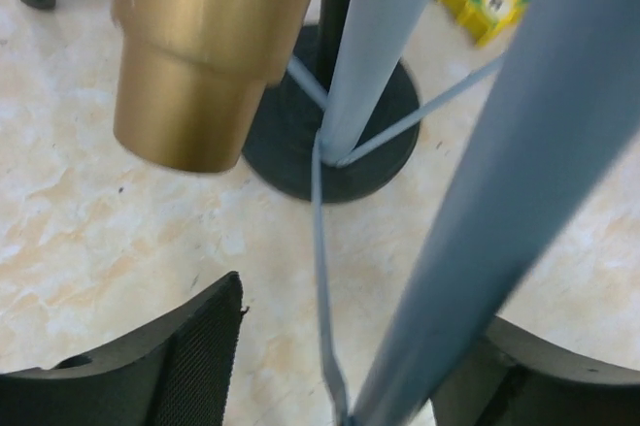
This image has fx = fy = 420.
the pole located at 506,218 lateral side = right
